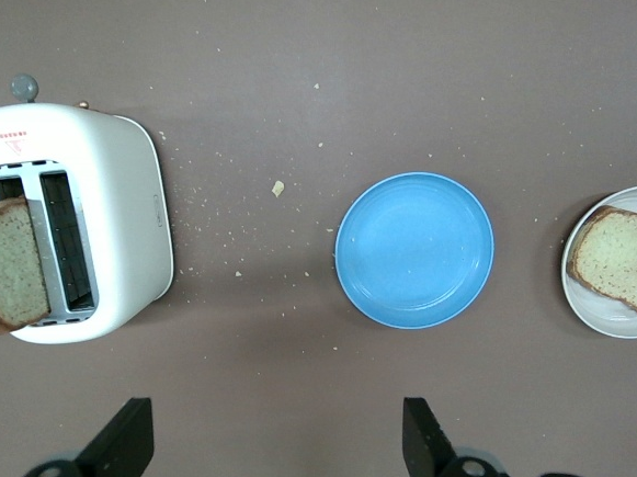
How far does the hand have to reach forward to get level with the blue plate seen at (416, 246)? 38.7 centimetres.
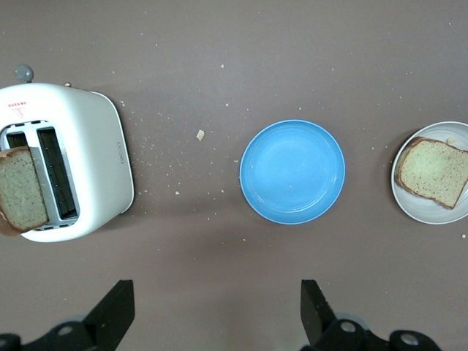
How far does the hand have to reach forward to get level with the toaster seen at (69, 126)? 22.5 centimetres.
